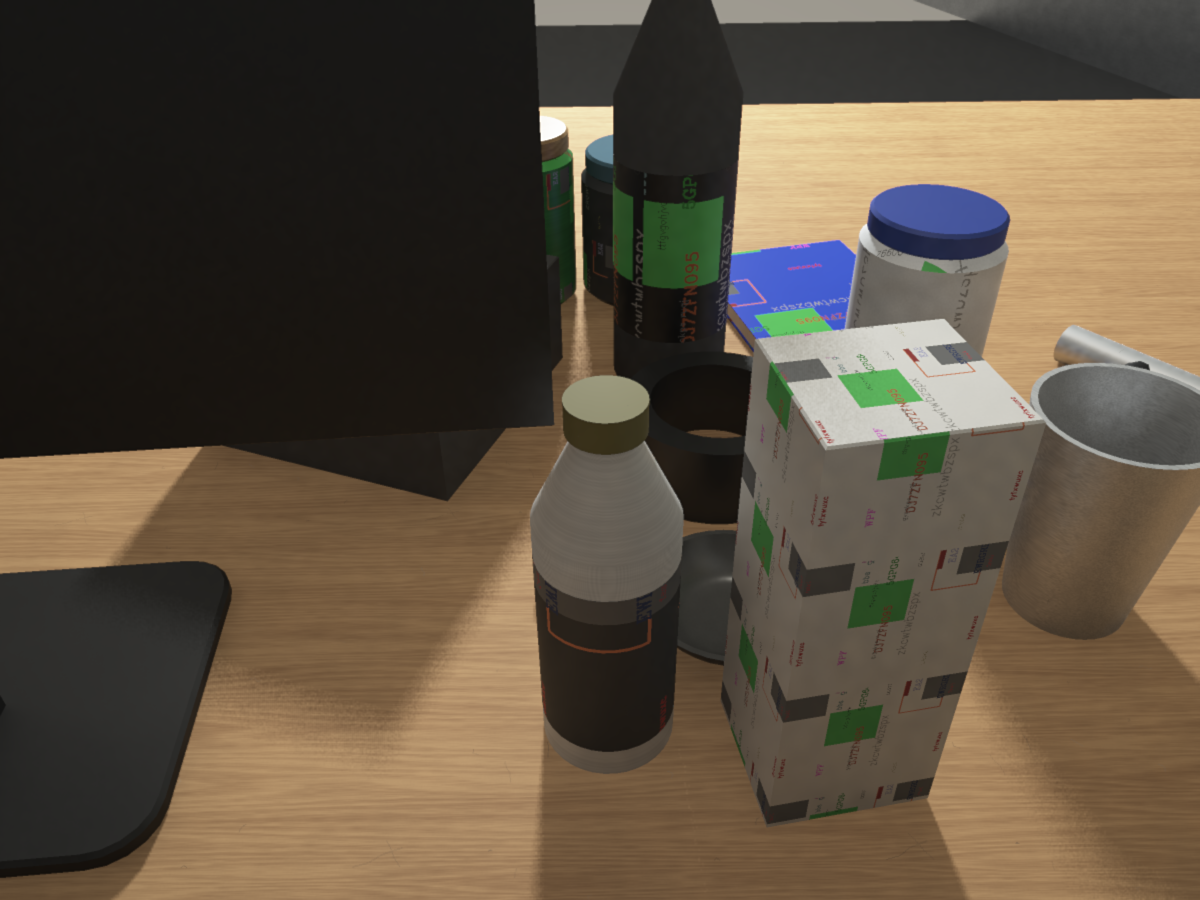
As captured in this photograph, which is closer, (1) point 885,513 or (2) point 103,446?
(1) point 885,513

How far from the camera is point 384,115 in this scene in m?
0.299

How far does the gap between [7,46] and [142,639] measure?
0.281 m

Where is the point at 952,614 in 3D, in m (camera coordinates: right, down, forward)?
(0.121, 0.056, 0.334)

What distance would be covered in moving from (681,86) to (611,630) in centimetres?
32.1

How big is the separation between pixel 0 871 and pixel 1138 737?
0.468m

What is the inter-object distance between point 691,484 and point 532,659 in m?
0.132

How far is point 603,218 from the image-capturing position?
2.317ft

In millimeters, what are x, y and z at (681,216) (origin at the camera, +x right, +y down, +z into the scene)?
(48, -137, 574)

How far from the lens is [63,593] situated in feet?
1.605

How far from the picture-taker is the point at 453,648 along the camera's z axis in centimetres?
47.0

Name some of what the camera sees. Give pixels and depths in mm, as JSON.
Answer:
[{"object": "box", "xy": [865, 558], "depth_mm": 309}]

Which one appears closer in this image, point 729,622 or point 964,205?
point 729,622

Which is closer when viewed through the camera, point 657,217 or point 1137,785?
point 1137,785

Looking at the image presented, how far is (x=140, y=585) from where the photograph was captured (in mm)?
493

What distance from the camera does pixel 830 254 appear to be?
0.790m

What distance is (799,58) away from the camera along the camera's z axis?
4.171 metres

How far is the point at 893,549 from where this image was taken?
1.015 ft
